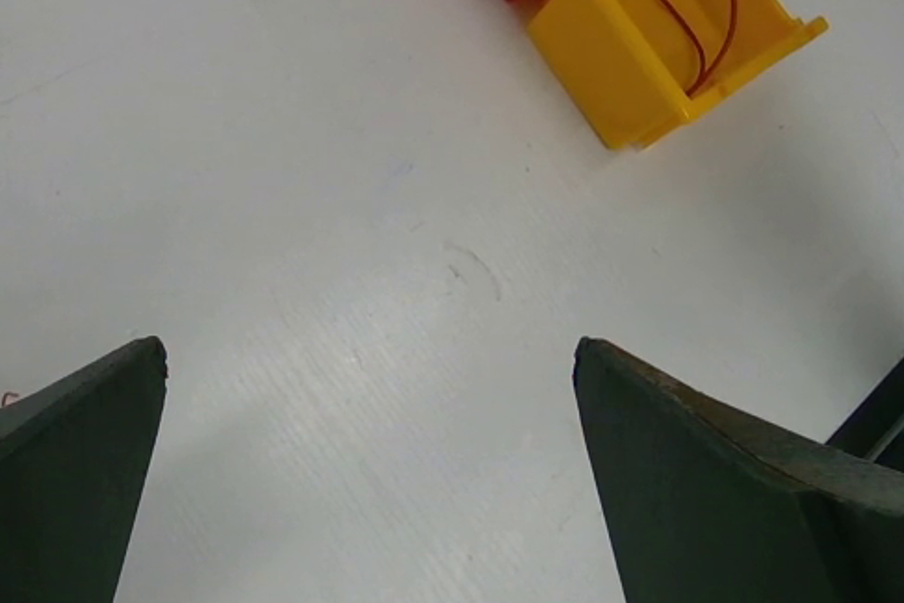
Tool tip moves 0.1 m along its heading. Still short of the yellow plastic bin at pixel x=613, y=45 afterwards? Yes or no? yes
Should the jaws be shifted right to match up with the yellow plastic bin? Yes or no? yes
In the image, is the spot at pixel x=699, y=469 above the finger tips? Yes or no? no
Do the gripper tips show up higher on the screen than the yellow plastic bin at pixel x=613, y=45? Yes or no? no
